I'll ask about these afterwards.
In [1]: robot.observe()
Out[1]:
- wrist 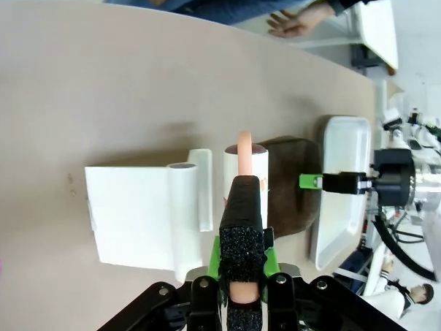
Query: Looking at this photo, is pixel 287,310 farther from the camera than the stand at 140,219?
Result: no
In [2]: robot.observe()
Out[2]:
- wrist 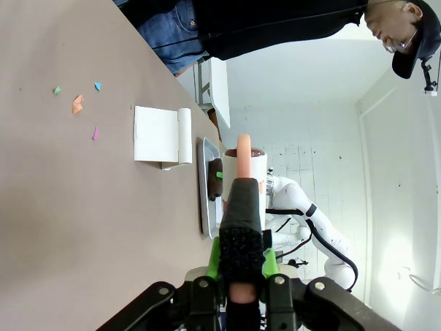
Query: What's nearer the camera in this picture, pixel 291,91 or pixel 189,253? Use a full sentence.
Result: Of pixel 189,253 and pixel 291,91, the one nearer the lens is pixel 189,253.
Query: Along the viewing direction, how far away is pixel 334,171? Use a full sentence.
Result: Relative to the camera, pixel 334,171 sits at a depth of 3.820 m.
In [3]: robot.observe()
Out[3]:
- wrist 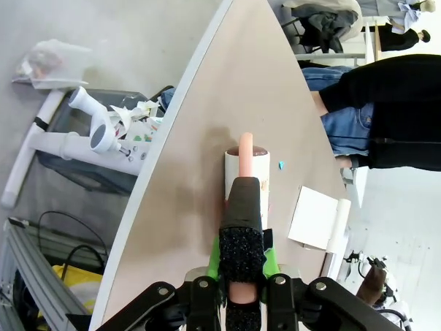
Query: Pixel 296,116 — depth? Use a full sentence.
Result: From the lens, pixel 296,116 is about 0.425 m away.
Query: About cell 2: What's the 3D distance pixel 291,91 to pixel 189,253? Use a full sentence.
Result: The Euclidean distance from pixel 291,91 to pixel 189,253 measures 3.457 m.
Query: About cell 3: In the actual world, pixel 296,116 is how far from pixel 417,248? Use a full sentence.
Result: From pixel 296,116 to pixel 417,248 it is 3.859 m.
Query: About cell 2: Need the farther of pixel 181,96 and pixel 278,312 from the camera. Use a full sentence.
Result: Out of pixel 181,96 and pixel 278,312, the one further from the camera is pixel 181,96.
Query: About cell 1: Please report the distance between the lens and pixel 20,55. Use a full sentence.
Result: The z-distance from the camera to pixel 20,55 is 0.171 m.
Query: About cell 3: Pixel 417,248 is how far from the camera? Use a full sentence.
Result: Pixel 417,248 appears at a camera distance of 2.907 m.
